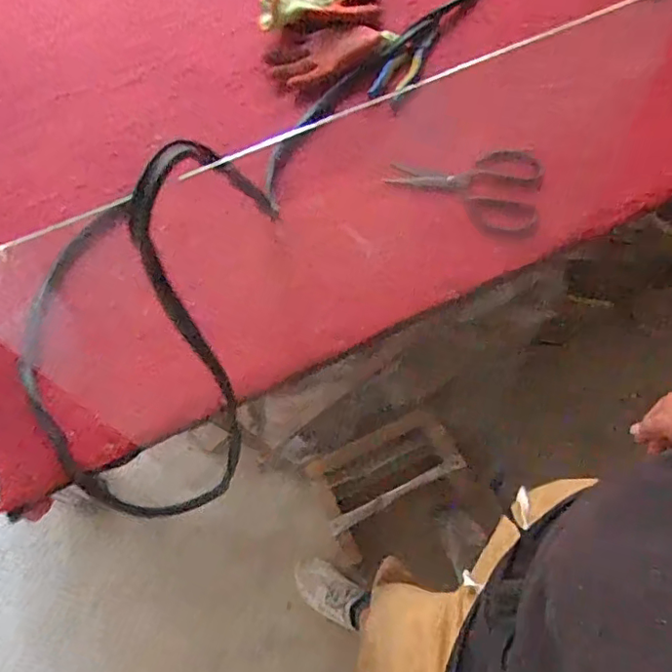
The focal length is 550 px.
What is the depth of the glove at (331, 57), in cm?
88.4
